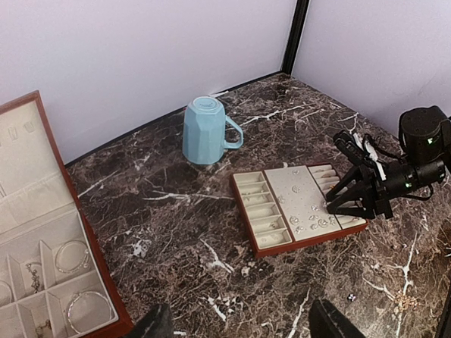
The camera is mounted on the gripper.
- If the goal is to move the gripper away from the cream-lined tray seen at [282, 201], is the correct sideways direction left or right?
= left
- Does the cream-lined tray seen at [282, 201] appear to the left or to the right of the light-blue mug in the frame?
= right
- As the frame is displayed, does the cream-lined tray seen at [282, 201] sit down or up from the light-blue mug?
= down
